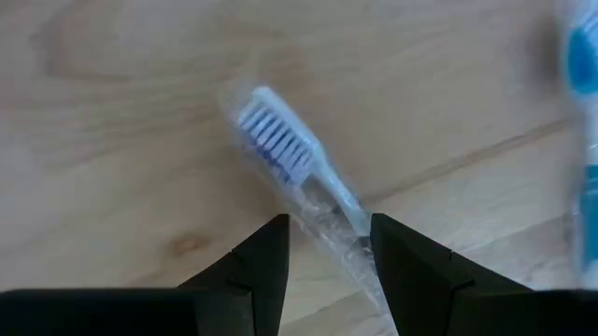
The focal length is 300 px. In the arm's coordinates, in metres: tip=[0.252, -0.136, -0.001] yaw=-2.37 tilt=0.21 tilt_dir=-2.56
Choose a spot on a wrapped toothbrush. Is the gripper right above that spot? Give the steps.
Wrapped toothbrush: at (298, 187)
Going straight down, the gripper lands at: (324, 215)
Offset right in the picture ≈ -0.011 m
Offset up in the picture ≈ 0.013 m
Picture right, in the arm's axes = (cos(yaw), sin(yaw)) = (cos(-2.37), sin(-2.37)) = (-0.717, -0.697)
Picture up, in the arm's axes = (-sin(yaw), cos(yaw)) = (0.697, -0.717)
Move = offset right × picture right + offset up × picture up = -0.011 × (-0.717, -0.697) + 0.013 × (0.697, -0.717) = (0.017, -0.002) m
New position = tip + move = (0.252, -0.136) + (0.017, -0.002) = (0.269, -0.138) m
Length of the move = √(0.017² + (-0.002)²) = 0.017 m
Lined up (within 0.02 m)? 0.017 < 0.02, so yes
